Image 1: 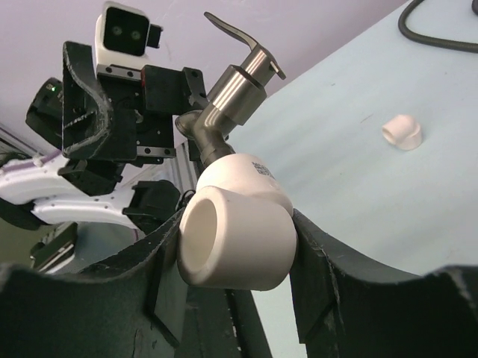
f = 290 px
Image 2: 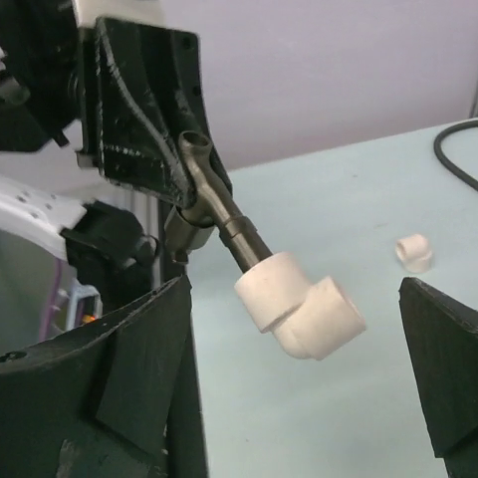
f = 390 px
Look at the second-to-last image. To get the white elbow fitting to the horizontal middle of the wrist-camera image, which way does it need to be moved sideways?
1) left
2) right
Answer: 1
